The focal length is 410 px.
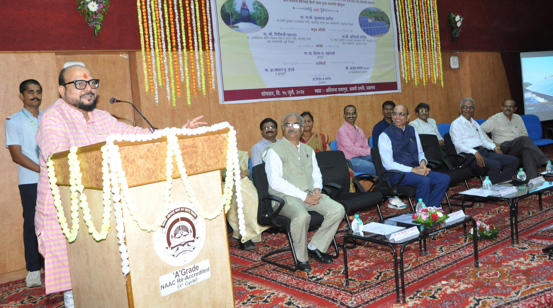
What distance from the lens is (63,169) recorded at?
2.03 meters

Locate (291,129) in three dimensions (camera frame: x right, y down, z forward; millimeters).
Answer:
(142, -229, 3883)

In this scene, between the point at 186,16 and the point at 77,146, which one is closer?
the point at 77,146

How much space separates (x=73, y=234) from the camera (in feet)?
6.68

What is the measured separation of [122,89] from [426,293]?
409 centimetres

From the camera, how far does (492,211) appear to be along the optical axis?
16.3 feet

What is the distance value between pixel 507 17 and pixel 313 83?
5.76 meters

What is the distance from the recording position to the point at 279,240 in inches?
177

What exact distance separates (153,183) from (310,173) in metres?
2.30

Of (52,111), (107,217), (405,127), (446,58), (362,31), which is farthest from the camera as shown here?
(446,58)

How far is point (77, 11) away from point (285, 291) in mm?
3860

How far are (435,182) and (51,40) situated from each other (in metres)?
4.56

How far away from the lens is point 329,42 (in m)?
6.51

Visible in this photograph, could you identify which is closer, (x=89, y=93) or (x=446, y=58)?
(x=89, y=93)

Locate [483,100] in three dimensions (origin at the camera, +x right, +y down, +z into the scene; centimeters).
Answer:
(440, -115, 874)

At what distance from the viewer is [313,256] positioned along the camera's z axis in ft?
12.1

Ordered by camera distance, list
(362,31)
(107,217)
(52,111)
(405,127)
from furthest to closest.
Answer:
(362,31) > (405,127) > (52,111) > (107,217)

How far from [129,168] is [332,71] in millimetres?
5276

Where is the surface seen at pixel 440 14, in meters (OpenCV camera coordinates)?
(3.22, -2.73, 8.04)

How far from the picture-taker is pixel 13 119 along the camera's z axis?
3893 millimetres

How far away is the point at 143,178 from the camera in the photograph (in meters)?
1.75

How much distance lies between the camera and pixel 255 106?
5.90m
